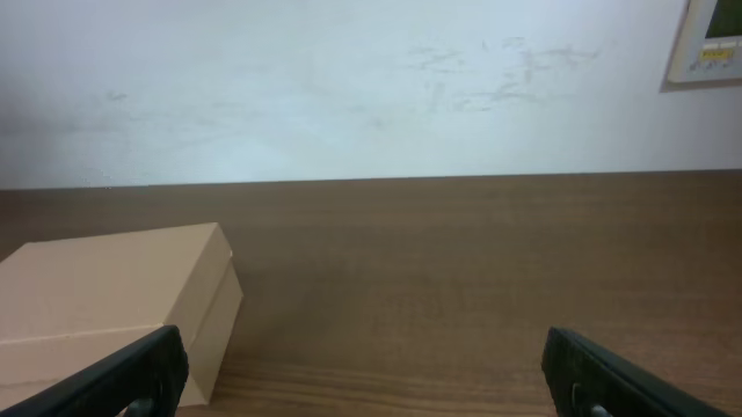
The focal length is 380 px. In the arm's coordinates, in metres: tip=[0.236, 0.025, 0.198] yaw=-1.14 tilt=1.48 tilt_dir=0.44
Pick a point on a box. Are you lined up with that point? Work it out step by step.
Box: pixel (94, 290)
Going straight down, the gripper lands: below the picture
Gap right in the picture ≈ -0.229 m
Gap up in the picture ≈ 0.159 m
Picture right, in the arm's axes = (cos(yaw), sin(yaw)) = (cos(-1.14), sin(-1.14)) = (0.418, -0.909)
Picture up, in the arm's axes = (-sin(yaw), cos(yaw)) = (0.909, 0.418)
Move = gap right × picture right + gap up × picture up = -0.229 × (0.418, -0.909) + 0.159 × (0.909, 0.418) = (0.049, 0.275) m
Target = tip + move = (0.236, 0.025) + (0.049, 0.275) = (0.285, 0.300) m
Distance to move = √(0.049² + 0.275²) = 0.279 m
Lined up (within 0.02 m)? 0.279 ≥ 0.02, so no
